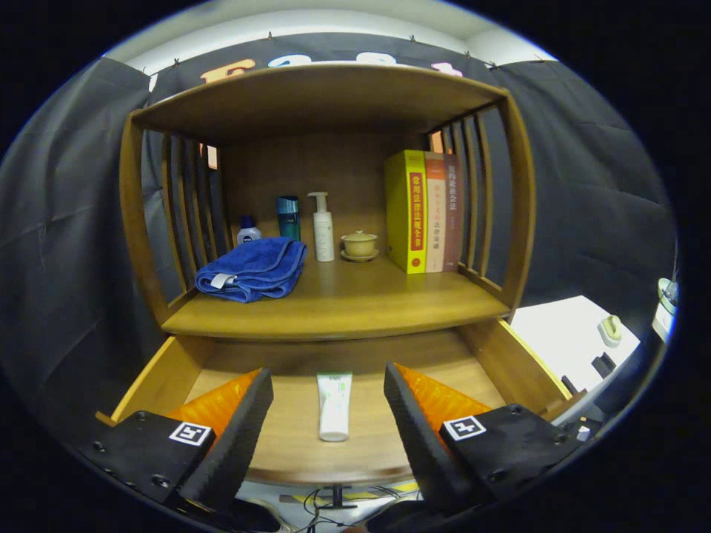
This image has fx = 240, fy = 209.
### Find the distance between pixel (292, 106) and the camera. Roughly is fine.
Estimated at 14 in.

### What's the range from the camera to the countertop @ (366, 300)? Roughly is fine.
Roughly 16 in.

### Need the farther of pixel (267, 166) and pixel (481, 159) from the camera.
Pixel (267, 166) sits farther back.

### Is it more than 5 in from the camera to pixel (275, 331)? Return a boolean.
true

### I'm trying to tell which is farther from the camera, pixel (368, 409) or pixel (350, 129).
It's pixel (350, 129).

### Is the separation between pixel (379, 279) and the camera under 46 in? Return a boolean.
true

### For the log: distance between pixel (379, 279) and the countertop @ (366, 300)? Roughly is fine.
Estimated: 4 in.

